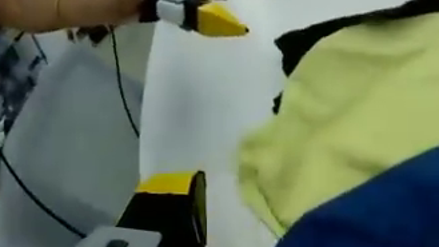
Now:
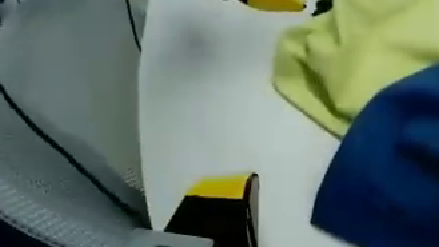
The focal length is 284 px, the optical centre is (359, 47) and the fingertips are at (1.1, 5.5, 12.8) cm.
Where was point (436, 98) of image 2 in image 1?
[354, 226]
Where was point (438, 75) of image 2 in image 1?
[361, 201]
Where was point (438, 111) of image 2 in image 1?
[354, 237]
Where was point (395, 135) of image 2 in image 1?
out of view
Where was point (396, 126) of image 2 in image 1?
out of view
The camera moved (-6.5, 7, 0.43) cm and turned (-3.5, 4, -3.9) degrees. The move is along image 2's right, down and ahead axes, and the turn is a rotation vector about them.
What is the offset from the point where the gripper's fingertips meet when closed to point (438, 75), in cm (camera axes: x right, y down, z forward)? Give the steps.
Match in image 1: (361, 201)
Lens distortion: noticeable, but triangulation still works here
Corrected for the turn = (361, 201) rotated by (3.5, -4, 3.9) degrees = (332, 179)
Parallax in x = 332 − 438 = -106 px
Pixels from centre = 332 − 359 = -27 px
Depth = (focal length × move right − pixels from centre × move ahead) ÷ parallax = (284 × (-6.5) − (-27) × 0.43) ÷ (-106) = (-1846 − (-11.61)) ÷ (-106) = -1834.39 ÷ (-106) = 17.3 cm
Right of the camera ≈ 5.0 cm
Down from the camera ≈ 1.8 cm
Offset = (right, down, depth) − fingertips = (5.0, 1.8, 17.3) − (1.1, 5.5, 12.8) = (3.9, -3.7, 4.5) cm
Would the fingertips close on that exact spot? no
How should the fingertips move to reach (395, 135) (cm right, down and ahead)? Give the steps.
Match in image 1: out of view, so can't triangulate
Estimated depth ≈ 14.1 cm
Right of the camera ≈ 1.9 cm
Down from the camera ≈ 4.6 cm
Offset = (right, down, depth) − fingertips = (1.9, 4.6, 14.1) − (1.1, 5.5, 12.8) = (0.8, -0.9, 1.3) cm
Would the fingertips close on that exact spot? maybe
